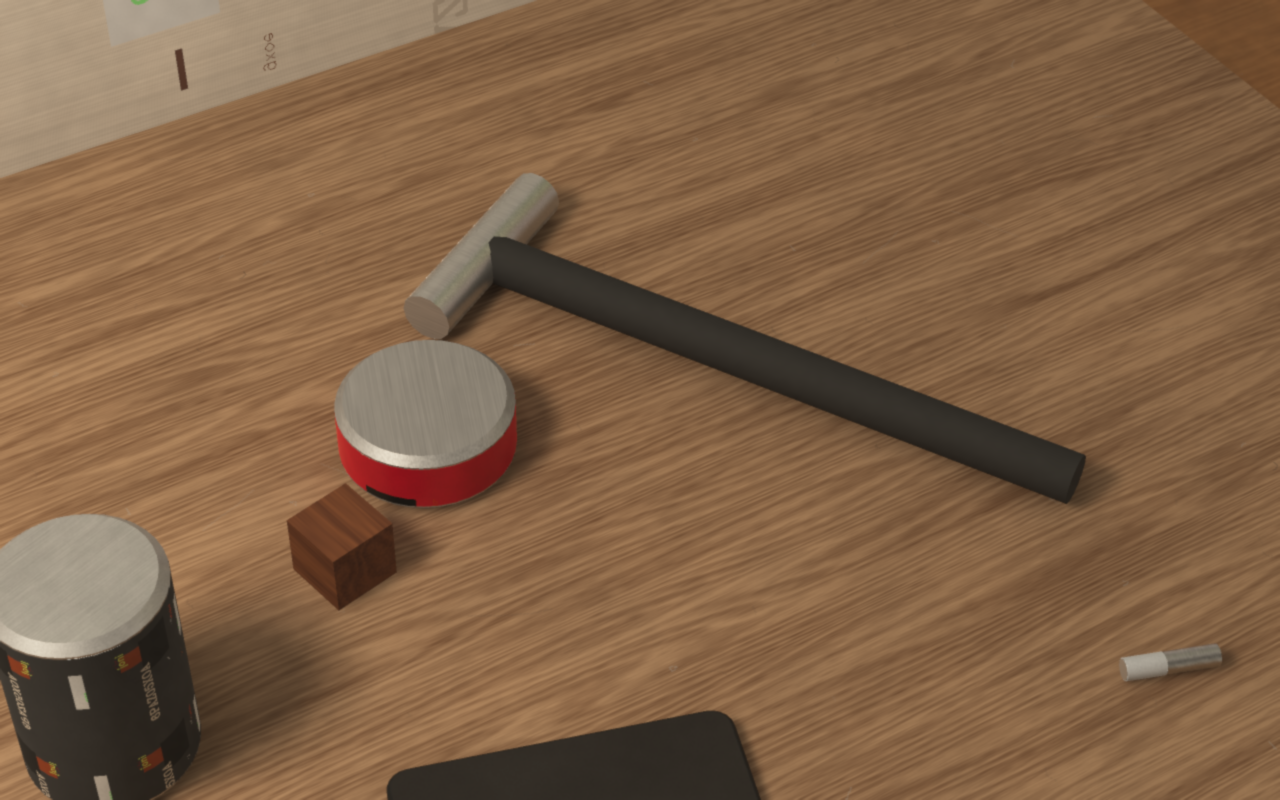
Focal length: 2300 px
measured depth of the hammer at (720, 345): 112.4 cm
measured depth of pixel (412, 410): 107.1 cm
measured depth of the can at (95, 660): 87.9 cm
